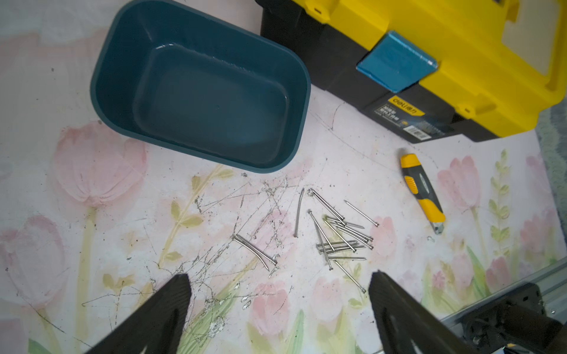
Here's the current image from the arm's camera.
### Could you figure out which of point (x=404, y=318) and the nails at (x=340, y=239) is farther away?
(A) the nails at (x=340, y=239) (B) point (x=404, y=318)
(A)

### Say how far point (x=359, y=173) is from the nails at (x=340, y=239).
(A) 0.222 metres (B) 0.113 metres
(B)

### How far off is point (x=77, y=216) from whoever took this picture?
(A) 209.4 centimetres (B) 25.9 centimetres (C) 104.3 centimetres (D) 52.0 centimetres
(B)

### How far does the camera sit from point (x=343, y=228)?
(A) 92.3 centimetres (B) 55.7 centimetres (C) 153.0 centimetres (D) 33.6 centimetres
(D)

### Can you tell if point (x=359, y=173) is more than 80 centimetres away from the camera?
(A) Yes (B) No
(B)

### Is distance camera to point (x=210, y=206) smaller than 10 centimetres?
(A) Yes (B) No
(B)

